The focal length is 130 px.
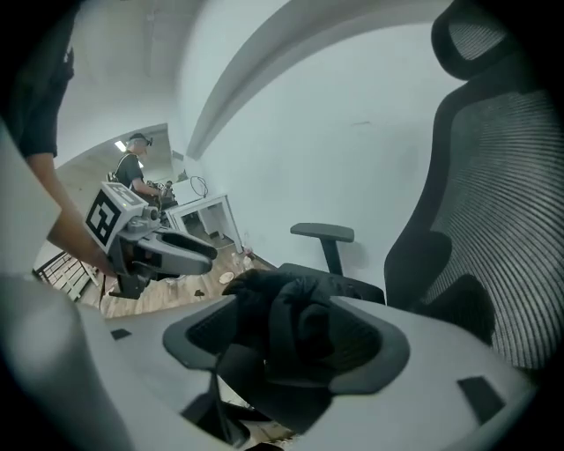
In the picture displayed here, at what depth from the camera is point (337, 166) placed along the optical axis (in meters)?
0.45

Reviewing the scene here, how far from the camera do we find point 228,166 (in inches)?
41.86

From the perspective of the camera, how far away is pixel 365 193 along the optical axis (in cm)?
41.3

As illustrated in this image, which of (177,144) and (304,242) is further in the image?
(177,144)

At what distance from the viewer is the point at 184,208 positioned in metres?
1.08

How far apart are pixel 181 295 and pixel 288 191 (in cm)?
156.1

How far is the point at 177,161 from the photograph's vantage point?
80.59 inches

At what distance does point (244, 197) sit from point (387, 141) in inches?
39.03

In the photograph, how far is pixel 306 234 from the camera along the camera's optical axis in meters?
0.48

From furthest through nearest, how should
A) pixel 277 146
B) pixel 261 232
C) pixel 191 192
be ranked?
pixel 191 192
pixel 261 232
pixel 277 146

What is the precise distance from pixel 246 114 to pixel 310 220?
744mm

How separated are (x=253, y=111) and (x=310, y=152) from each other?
45.5cm

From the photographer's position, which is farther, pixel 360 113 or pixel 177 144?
pixel 177 144

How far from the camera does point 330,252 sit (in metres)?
0.48

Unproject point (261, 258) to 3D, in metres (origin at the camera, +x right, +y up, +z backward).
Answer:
(-0.211, -0.322, -1.328)

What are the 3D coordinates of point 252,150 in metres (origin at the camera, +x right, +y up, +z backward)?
(-0.183, 0.479, -0.751)

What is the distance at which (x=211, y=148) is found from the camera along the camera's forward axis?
117.8 centimetres
